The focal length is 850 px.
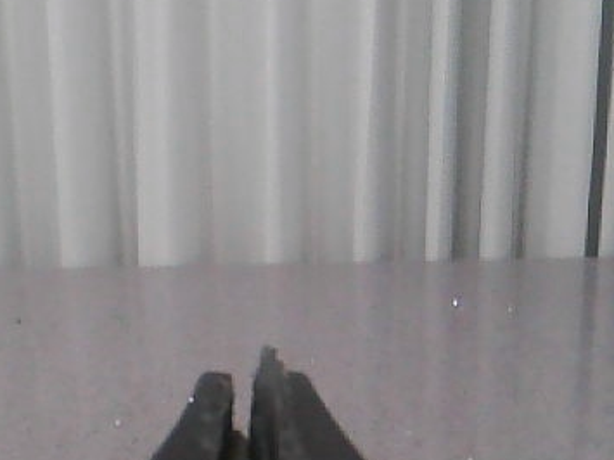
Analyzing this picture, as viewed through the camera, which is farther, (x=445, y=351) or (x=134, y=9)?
(x=134, y=9)

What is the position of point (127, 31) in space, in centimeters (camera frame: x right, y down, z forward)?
(-25.6, -28.1, 119.8)

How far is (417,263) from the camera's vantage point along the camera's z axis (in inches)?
49.48

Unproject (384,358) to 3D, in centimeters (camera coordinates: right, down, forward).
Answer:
(8.1, 13.5, 88.9)

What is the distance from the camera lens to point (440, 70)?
3.991 ft

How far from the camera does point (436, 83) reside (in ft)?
4.01

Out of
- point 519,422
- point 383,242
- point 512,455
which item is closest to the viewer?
point 512,455

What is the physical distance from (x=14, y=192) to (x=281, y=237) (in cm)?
40.4

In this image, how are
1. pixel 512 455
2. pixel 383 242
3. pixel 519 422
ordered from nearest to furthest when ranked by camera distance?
1. pixel 512 455
2. pixel 519 422
3. pixel 383 242

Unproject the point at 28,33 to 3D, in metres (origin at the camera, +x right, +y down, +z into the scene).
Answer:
(-0.395, -0.279, 1.190)

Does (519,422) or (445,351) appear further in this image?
(445,351)

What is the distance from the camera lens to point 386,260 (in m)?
1.28

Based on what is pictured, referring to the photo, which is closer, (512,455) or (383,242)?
(512,455)

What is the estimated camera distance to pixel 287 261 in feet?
4.18

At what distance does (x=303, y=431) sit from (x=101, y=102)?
1.19 m

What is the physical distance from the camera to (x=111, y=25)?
1210 mm

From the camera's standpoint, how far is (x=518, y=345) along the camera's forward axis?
3.033ft

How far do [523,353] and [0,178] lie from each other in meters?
0.78

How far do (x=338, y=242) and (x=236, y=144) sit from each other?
0.21 metres

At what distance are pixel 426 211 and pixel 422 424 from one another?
1.882ft

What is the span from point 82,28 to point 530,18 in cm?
63.6

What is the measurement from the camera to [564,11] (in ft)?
4.00

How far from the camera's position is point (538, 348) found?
0.91 m
